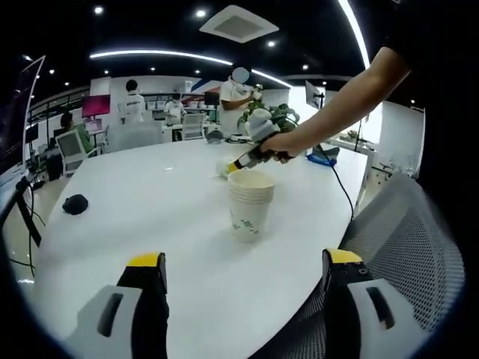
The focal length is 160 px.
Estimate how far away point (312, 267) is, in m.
0.20
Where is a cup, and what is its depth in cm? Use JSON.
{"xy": [255, 188], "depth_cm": 20.9}
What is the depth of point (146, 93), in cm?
363.2
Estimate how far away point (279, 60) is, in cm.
355.0
